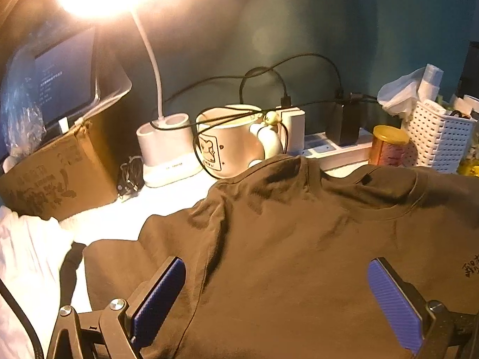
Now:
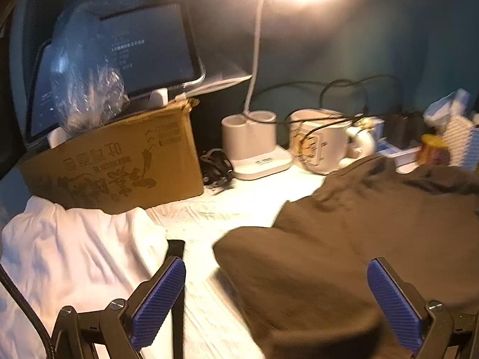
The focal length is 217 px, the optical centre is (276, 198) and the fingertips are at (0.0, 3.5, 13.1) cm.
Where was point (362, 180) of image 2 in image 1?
[257, 189]
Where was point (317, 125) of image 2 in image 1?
[203, 128]
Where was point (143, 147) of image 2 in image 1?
[59, 167]
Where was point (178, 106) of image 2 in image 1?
[73, 132]
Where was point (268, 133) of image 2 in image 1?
[177, 138]
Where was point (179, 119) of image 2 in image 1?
[76, 142]
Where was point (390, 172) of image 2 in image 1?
[305, 177]
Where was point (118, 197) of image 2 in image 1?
[54, 205]
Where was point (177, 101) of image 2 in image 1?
[76, 125]
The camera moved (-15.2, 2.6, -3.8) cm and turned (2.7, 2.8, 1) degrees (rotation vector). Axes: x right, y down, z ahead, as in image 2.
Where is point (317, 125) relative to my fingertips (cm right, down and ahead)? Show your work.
In image 1: (203, 128)
Lens distortion: small
Without the rotation = (203, 128) rotated by (-2.7, -2.8, -1) degrees = (191, 139)
Shift in x = 191 − 317 = -126 px
Pixels from centre = 191 − 276 = -85 px
Depth = (focal length × move right − pixels from centre × move ahead) ÷ shift = (217 × (-15.2) − (-85) × (-3.8)) ÷ (-126) = (-3298.4 − 323) ÷ (-126) = -3621.4 ÷ (-126) = 28.7 cm
Right of the camera ≈ 5.7 cm
Down from the camera ≈ -10.2 cm
From the fingertips = (right, down, depth) − fingertips = (5.7, -10.2, 28.7) − (0.0, 3.5, 13.1) = (5.7, -13.7, 15.6) cm
Would the fingertips close on that exact spot? no
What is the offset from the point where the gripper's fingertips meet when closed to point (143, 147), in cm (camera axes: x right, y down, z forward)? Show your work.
In image 1: (59, 167)
Lens distortion: too large to triangulate
Depth by eye ≈ 20.1 cm
Right of the camera ≈ -14.5 cm
Down from the camera ≈ -5.6 cm
From the fingertips = (right, down, depth) − fingertips = (-14.5, -5.6, 20.1) − (0.0, 3.5, 13.1) = (-14.5, -9.1, 7.0) cm
Would the fingertips close on that exact spot? no
